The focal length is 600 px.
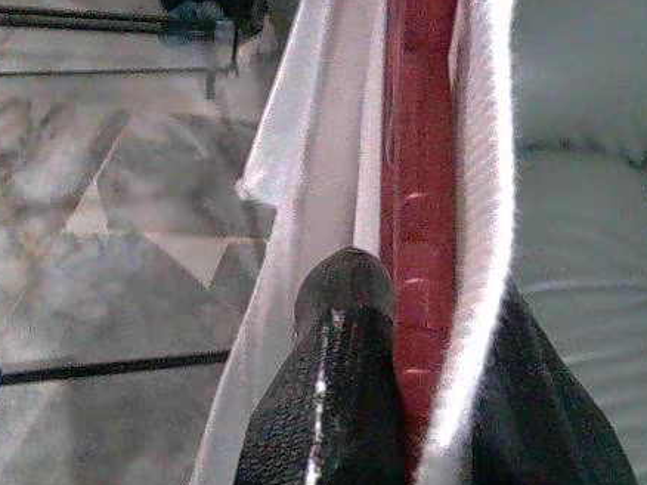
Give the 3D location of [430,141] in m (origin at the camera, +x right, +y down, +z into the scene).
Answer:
(0.013, -0.012, 0.072)

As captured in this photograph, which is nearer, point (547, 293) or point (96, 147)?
point (547, 293)

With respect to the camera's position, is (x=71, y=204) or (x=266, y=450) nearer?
(x=266, y=450)

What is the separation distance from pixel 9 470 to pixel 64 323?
0.678ft

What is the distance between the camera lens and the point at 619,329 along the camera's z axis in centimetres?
47.8

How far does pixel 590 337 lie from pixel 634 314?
5.3cm

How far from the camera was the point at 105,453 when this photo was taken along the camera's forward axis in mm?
778

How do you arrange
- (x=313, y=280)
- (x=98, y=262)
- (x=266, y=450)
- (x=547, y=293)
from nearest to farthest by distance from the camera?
(x=266, y=450) < (x=313, y=280) < (x=547, y=293) < (x=98, y=262)

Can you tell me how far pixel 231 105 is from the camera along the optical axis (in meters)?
1.23

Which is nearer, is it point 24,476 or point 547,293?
point 547,293

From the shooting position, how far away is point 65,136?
1.10 metres

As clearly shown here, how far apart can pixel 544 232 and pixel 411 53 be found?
1.591ft

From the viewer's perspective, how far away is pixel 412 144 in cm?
7.2

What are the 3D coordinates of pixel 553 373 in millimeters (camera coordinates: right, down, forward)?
(24, 14, 62)

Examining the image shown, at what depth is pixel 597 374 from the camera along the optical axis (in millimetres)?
452

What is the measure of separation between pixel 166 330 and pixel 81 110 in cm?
51.1

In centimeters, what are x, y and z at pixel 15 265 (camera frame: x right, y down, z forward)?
(-46.3, 3.4, 92.4)

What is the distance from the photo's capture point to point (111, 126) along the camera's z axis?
1.14 meters

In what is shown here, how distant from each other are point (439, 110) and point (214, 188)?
1.04m

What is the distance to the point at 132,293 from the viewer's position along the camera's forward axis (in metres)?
0.93

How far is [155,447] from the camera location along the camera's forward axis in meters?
0.79

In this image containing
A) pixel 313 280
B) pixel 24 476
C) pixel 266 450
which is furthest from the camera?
pixel 24 476
